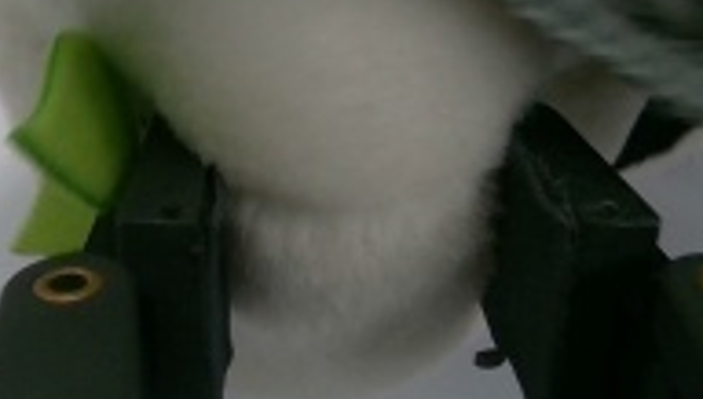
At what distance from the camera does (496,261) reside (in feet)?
0.311

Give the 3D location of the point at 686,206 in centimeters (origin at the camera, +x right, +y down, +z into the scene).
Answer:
(10.2, 0.1, 25.4)

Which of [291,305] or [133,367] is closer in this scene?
[133,367]

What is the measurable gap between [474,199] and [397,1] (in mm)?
26

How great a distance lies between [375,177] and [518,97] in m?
0.020

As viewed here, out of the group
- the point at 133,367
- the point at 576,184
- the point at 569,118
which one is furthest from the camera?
the point at 569,118

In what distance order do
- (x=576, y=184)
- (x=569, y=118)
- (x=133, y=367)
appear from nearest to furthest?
(x=133, y=367) < (x=576, y=184) < (x=569, y=118)

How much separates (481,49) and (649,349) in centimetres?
3.2

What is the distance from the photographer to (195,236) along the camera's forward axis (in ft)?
0.239

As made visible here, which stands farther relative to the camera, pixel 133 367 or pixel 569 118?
pixel 569 118

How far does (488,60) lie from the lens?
0.084 meters

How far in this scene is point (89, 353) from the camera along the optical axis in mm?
60

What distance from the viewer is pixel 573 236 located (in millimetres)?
74

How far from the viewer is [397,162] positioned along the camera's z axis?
8.4 centimetres

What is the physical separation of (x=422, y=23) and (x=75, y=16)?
39 millimetres

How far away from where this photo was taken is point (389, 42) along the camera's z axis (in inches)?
3.02

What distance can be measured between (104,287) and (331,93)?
2.8cm

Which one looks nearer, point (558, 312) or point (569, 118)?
point (558, 312)

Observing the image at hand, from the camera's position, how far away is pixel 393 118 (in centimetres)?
8.1

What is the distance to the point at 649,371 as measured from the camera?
7.4 centimetres

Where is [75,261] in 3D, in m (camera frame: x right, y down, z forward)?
(-0.025, 0.006, 0.072)

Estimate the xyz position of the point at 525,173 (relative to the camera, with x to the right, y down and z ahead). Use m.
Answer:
(0.018, -0.003, 0.085)
